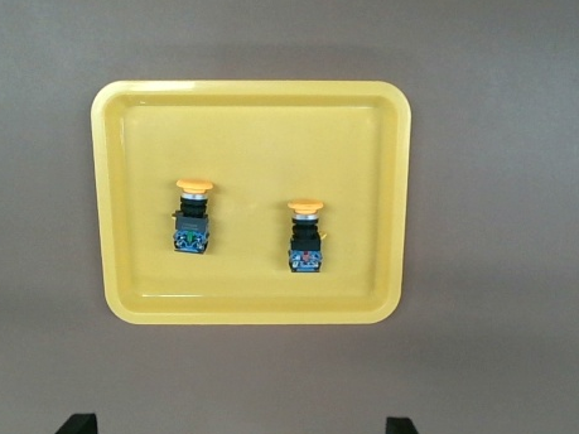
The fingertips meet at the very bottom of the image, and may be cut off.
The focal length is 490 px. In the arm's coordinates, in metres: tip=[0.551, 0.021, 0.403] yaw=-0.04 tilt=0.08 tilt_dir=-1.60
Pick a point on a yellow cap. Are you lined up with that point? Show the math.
Yellow cap: at (191, 186)
Spot straight below the gripper: (266, 236)
Error right in the picture: about -0.079 m
Error up in the picture: about 0.060 m
Picture right, in the arm's axes = (cos(yaw), sin(yaw)) = (cos(-0.04), sin(-0.04)) = (0.999, -0.040)
Picture up, in the arm's axes = (-sin(yaw), cos(yaw)) = (0.040, 0.999)
Move = error right * picture right + error up * picture up = -0.079 * (0.999, -0.040) + 0.060 * (0.040, 0.999) = (-0.077, 0.063) m
Goal = tip + move = (0.551, 0.021) + (-0.077, 0.063) = (0.474, 0.084) m
Distance to move = sqrt((-0.077)^2 + 0.063^2) = 0.099 m
Lined up (within 0.02 m)? 0.099 >= 0.02, so no
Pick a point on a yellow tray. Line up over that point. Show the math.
Yellow tray: at (274, 143)
Spot straight below the gripper: (266, 236)
Error right in the picture: about 0.011 m
Error up in the picture: about 0.106 m
Picture right, in the arm's axes = (cos(yaw), sin(yaw)) = (cos(-0.04), sin(-0.04)) = (0.999, -0.040)
Picture up, in the arm's axes = (-sin(yaw), cos(yaw)) = (0.040, 0.999)
Move = error right * picture right + error up * picture up = 0.011 * (0.999, -0.040) + 0.106 * (0.040, 0.999) = (0.015, 0.105) m
Goal = tip + move = (0.551, 0.021) + (0.015, 0.105) = (0.566, 0.126) m
Distance to move = sqrt(0.015^2 + 0.105^2) = 0.106 m
Already lined up (within 0.02 m)? 0.106 >= 0.02, so no
